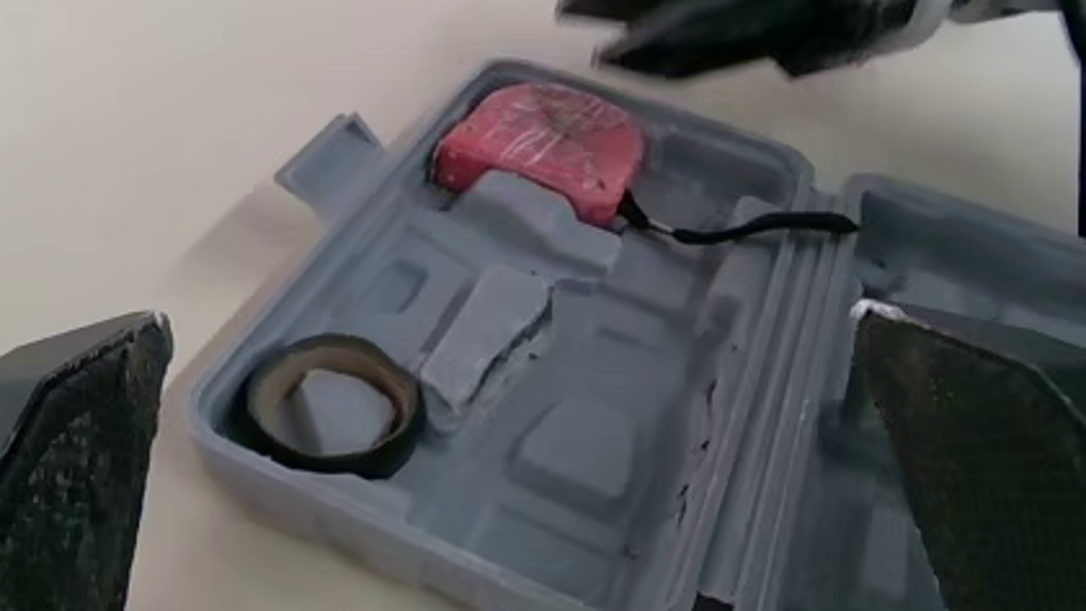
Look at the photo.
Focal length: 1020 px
(1) If the arm slides the black strap at column 816, row 223 to the left in the image, does that move it away from or toward the black tape roll at column 334, row 351?
Solution: Toward.
(2) If I flick the black tape roll at column 334, row 351 sideways toward whichever left-or-right border of the image is farthest, does it go left or right?
Solution: Right.
(3) If you faced the camera, which of your ears, right or left, would be nearer to the black strap at column 816, row 223?
Solution: Left.
